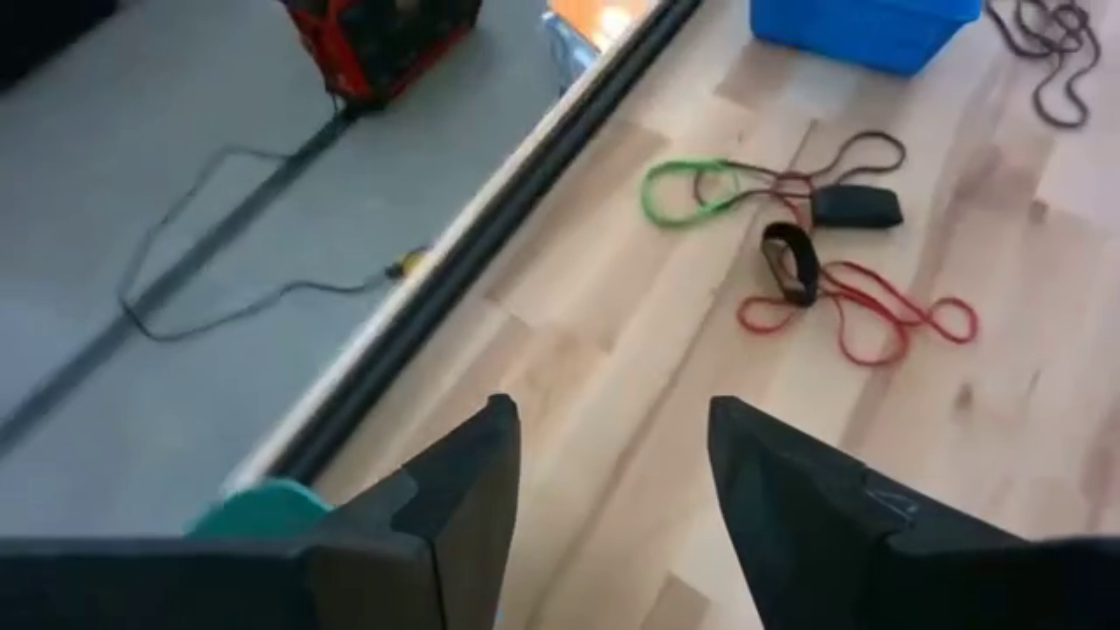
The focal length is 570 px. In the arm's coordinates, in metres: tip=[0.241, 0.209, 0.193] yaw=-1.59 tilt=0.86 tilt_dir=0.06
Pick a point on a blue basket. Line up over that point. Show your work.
Blue basket: at (881, 34)
Spot straight below the gripper: (624, 550)
Gap right in the image ≈ 0.195 m
Gap up in the image ≈ 0.326 m
Image right, in the arm's axes = (cos(yaw), sin(yaw)) = (cos(-1.59), sin(-1.59)) = (-0.019, -1.000)
Image up, in the arm's axes = (-sin(yaw), cos(yaw)) = (1.000, -0.019)
Move = gap right × image right + gap up × image up = 0.195 × (-0.019, -1.000) + 0.326 × (1.000, -0.019) = (0.322, -0.201) m
Goal = tip + move = (0.241, 0.209) + (0.322, -0.201) = (0.563, 0.008) m
Distance to move = √(0.322² + (-0.201)²) = 0.380 m
Lined up before moving (within 0.02 m)? 0.380 ≥ 0.02, so no
